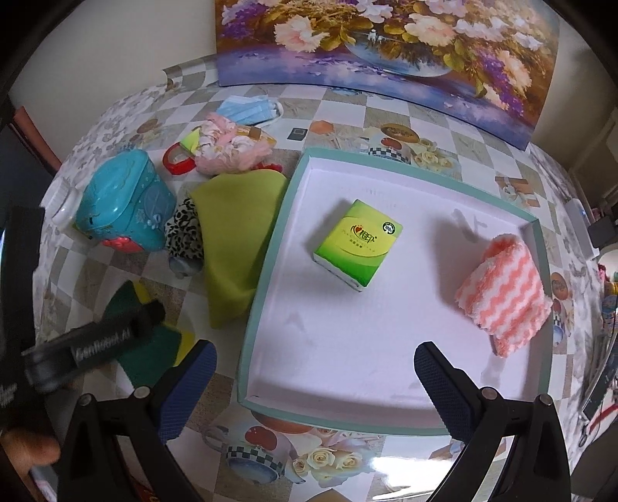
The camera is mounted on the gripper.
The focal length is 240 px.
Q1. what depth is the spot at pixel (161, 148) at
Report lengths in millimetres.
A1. The distance from the camera to the spot at pixel (161, 148) is 268 millimeters.

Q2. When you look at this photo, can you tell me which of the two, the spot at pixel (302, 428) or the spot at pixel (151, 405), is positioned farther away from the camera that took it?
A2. Looking at the spot at pixel (302, 428) and the spot at pixel (151, 405), the one further back is the spot at pixel (302, 428).

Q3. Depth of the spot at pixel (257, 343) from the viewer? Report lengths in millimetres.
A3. The z-distance from the camera to the spot at pixel (257, 343) is 179 millimeters.

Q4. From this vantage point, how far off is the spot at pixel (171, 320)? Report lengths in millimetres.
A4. The range from the camera to the spot at pixel (171, 320) is 189 millimeters.

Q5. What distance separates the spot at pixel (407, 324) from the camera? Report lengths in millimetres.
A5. From where the picture was taken, the spot at pixel (407, 324) is about 183 millimeters away.

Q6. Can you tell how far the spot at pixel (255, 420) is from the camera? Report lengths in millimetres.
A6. The distance from the camera to the spot at pixel (255, 420) is 162 millimeters.

